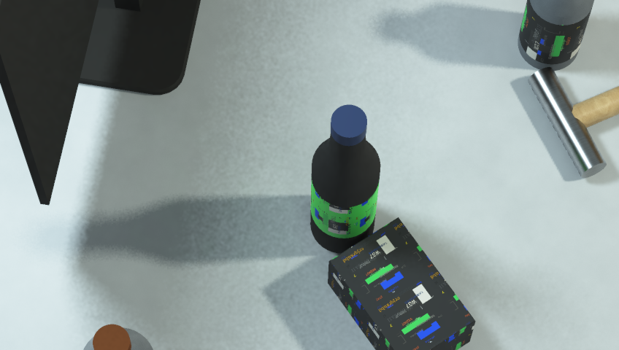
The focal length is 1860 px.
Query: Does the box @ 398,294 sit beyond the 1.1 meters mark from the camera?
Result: yes
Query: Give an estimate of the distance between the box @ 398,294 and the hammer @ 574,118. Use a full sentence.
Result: distance from the box @ 398,294 to the hammer @ 574,118 is roughly 0.26 meters
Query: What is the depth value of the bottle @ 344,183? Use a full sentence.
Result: From the viewpoint of this photo, the bottle @ 344,183 is 1.59 meters away.
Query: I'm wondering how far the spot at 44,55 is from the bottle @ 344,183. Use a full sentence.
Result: The estimated distance from the spot at 44,55 to the bottle @ 344,183 is 0.28 meters.
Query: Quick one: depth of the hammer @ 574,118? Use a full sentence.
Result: The camera is separated from the hammer @ 574,118 by 1.76 meters.
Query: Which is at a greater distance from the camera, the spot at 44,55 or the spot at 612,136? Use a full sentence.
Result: Of the pair the spot at 44,55 and the spot at 612,136, the one farther out is the spot at 612,136.
